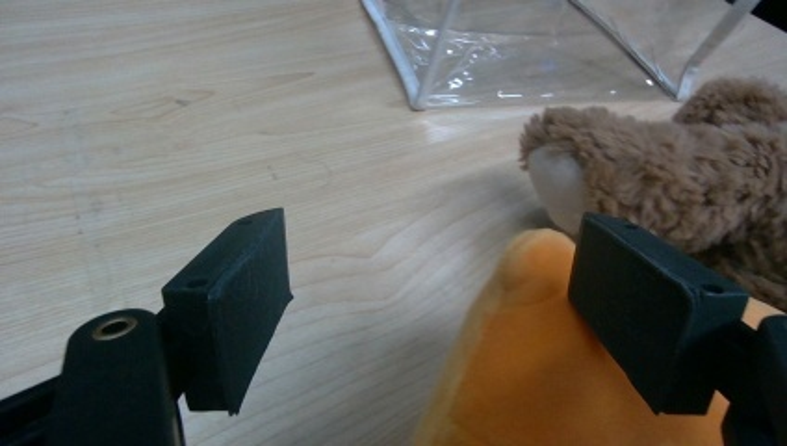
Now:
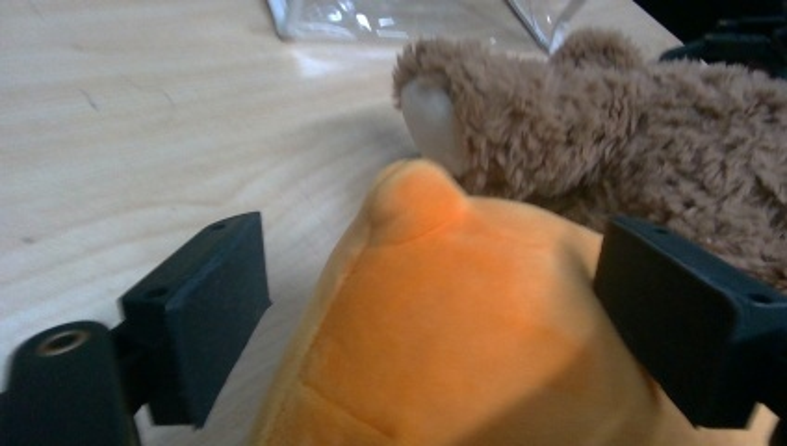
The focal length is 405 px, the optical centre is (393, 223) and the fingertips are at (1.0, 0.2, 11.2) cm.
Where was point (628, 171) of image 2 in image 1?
[781, 231]
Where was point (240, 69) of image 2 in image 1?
[380, 139]
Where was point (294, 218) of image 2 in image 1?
[430, 269]
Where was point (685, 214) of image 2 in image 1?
out of view
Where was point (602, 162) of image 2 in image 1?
[748, 221]
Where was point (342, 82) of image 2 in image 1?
[467, 145]
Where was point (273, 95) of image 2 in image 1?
[408, 160]
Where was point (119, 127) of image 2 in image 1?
[292, 193]
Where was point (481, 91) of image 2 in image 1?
[611, 158]
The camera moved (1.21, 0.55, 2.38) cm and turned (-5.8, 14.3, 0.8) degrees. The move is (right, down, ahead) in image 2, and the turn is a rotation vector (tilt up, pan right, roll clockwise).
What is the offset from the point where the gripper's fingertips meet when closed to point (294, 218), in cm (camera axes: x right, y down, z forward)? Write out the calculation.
Same point in image 1: (430, 269)
Lens distortion: small
With the camera's turn undone = (430, 269) rotated by (5.8, -14.3, -0.8) degrees = (329, 228)
Shift in x = 329 - 294 = 35 px
Pixels from centre = 329 - 393 = -64 px
Depth = (focal length × move right - pixels from centre × move ahead) / shift = (405 × 1.21 - (-64) × 2.38) / 35 = (490.05 - (-152.32)) / 35 = 642.37 / 35 = 18.4 cm
Right of the camera = (x - centre x) × depth / focal length = (294 - 393) × 18.4 / 405 = -4.5 cm
Down from the camera = (y - centre y) × depth / focal length = (218 - 223) × 18.4 / 405 = -0.2 cm
From the fingertips = (right, down, depth) - fingertips = (-4.5, -0.2, 18.4) - (1.0, 0.2, 11.2) = (-5.5, -0.4, 7.2) cm
Between the fingers? no
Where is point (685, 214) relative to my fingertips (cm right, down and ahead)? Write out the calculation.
Same point in image 1: out of view, so can't triangulate
Depth by eye ≈ 15.1 cm
Right of the camera = (x - centre x) × depth / focal length = (685 - 393) × 15.1 / 405 = 10.9 cm
Down from the camera = (y - centre y) × depth / focal length = (214 - 223) × 15.1 / 405 = -0.3 cm
From the fingertips = (right, down, depth) - fingertips = (10.9, -0.3, 15.1) - (1.0, 0.2, 11.2) = (9.9, -0.5, 3.9) cm
Between the fingers? no
